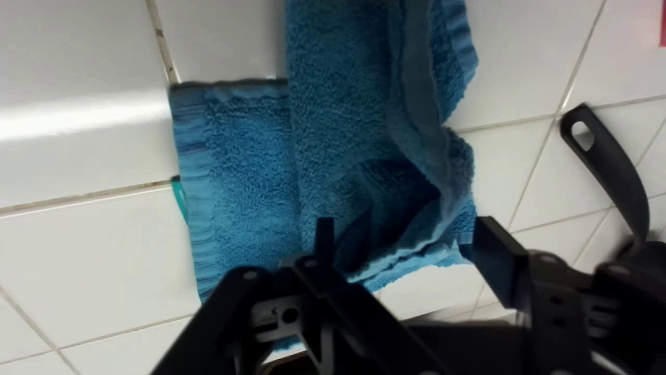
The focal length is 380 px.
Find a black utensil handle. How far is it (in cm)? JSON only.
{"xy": [611, 169], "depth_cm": 26.1}
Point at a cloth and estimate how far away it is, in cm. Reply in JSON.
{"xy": [242, 182], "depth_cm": 19.5}
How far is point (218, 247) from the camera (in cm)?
22.0
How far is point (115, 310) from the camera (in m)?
0.236
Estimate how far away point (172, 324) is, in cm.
26.1
